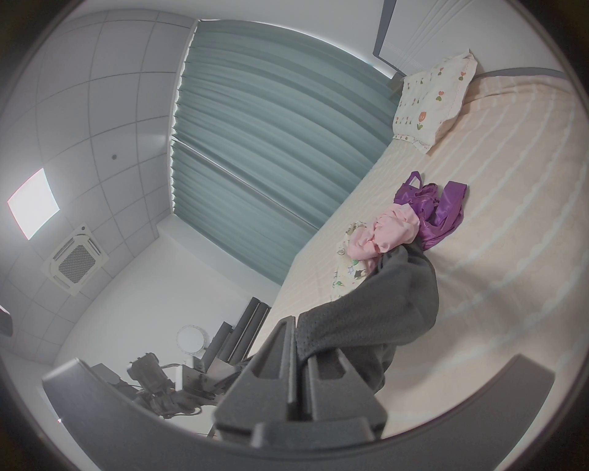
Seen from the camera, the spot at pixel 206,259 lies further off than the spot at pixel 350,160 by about 1.32 m.
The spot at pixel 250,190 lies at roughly 1.97 m from the camera.
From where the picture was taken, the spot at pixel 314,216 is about 1.92 m away.
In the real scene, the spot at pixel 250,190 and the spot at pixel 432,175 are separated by 1.92 m, point to point.
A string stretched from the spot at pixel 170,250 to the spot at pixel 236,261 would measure 1.45 m.
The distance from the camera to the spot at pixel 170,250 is 2.73 m.
